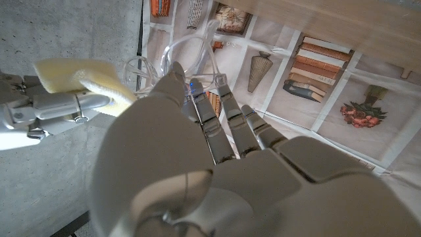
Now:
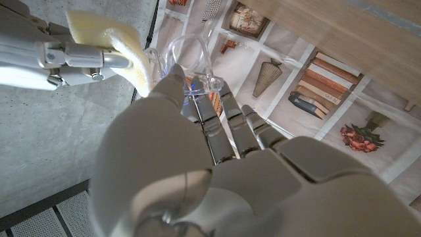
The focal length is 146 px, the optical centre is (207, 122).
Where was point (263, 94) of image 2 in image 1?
[258, 88]
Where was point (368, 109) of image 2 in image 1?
[365, 84]
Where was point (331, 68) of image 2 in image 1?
[321, 50]
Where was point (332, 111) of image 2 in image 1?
[329, 92]
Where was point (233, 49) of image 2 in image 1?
[221, 50]
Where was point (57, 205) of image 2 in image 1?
[75, 232]
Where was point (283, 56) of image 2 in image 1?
[271, 47]
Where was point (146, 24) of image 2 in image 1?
[134, 41]
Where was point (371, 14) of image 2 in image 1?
out of view
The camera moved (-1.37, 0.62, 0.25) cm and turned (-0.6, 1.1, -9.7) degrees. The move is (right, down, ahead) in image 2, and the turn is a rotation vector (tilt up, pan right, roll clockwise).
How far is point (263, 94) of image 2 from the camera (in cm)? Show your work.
Same point in image 1: (258, 88)
Lens distortion: small
With the camera's turn undone = (258, 88) rotated by (0.6, -1.1, 9.7) degrees = (260, 95)
Disparity in x = 260 - 263 = -3 px, too small to triangulate
Depth by eye ≈ 55.0 cm
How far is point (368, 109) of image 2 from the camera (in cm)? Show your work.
Same point in image 1: (365, 84)
Lens distortion: small
With the camera's turn undone = (365, 84) rotated by (0.6, -1.1, 9.7) degrees = (363, 110)
Disparity in x = 363 - 368 = -5 px, too small to triangulate
Depth by eye ≈ 42.0 cm
